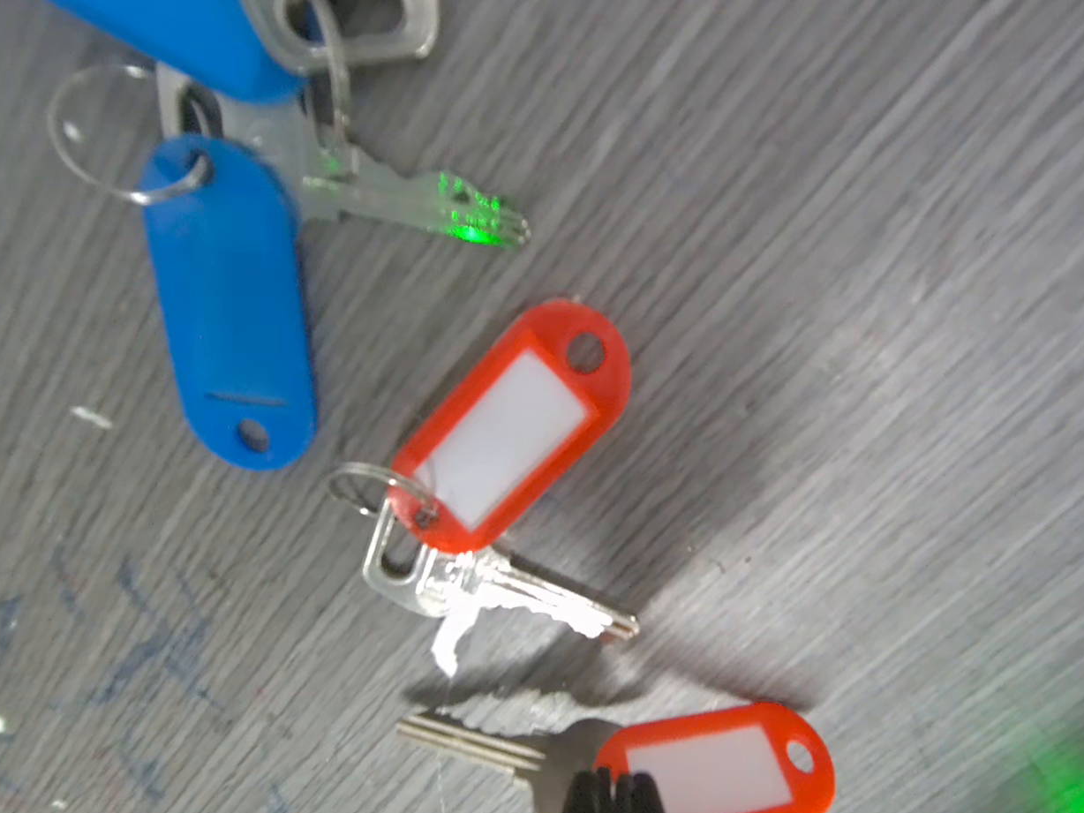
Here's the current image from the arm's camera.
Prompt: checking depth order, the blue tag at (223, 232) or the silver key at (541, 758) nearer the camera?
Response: the blue tag

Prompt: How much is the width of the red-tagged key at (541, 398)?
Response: 2.1 cm

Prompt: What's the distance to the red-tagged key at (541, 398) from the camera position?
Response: 9.7 cm

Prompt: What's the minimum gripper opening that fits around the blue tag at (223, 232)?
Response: 2.2 cm

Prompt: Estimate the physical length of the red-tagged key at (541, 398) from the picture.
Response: 4.9 cm

